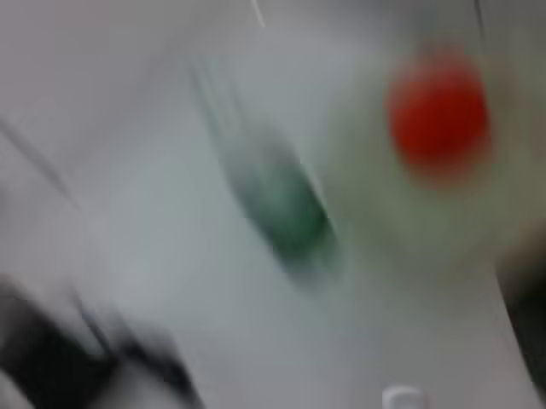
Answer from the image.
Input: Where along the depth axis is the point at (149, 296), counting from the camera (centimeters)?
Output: Around 52.0 cm.
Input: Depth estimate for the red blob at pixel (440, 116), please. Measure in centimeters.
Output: The camera is 44.0 cm from the red blob at pixel (440, 116).
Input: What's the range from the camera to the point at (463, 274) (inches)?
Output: 15.1 in.
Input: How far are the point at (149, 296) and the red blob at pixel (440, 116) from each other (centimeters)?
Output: About 32.5 cm apart.
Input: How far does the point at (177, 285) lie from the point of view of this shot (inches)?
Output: The camera is 20.1 in from the point at (177, 285).
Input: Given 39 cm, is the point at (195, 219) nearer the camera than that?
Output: No
